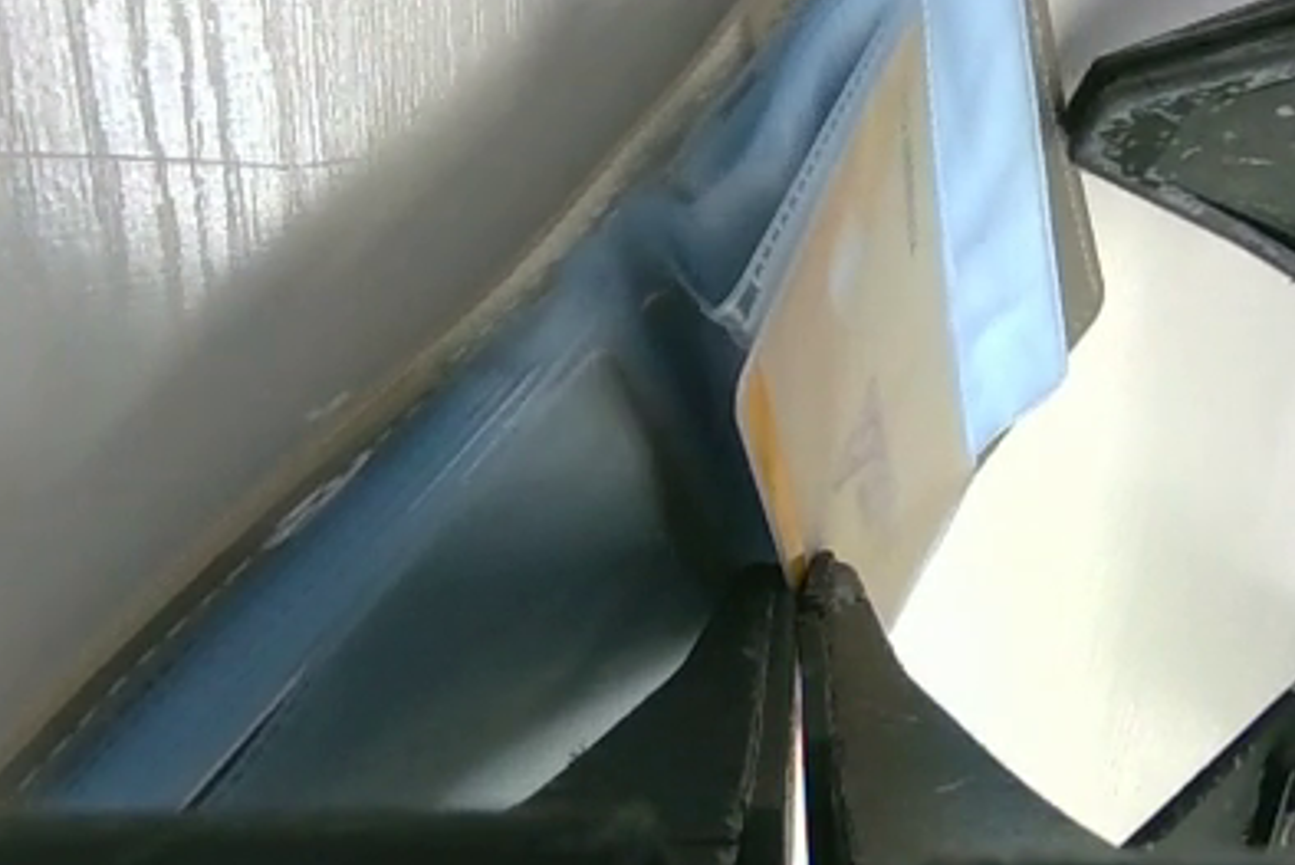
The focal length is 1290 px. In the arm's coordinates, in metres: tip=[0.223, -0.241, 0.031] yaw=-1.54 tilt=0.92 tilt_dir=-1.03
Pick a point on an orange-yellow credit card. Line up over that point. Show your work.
Orange-yellow credit card: at (852, 425)
Where the gripper would land: (675, 531)
Error right in the image ≈ 0.012 m
Error up in the image ≈ 0.017 m
Image right, in the arm's axes = (cos(yaw), sin(yaw)) = (cos(-1.54), sin(-1.54)) = (0.031, -1.000)
Image up, in the arm's axes = (-sin(yaw), cos(yaw)) = (1.000, 0.031)
Move = error right * image right + error up * image up = 0.012 * (0.031, -1.000) + 0.017 * (1.000, 0.031) = (0.017, -0.011) m
Target = tip + move = (0.223, -0.241) + (0.017, -0.011) = (0.240, -0.252) m
Distance to move = sqrt(0.017^2 + (-0.011)^2) = 0.02025 m
Lined up to begin with (within 0.02 m)? 0.02025 >= 0.02, so no
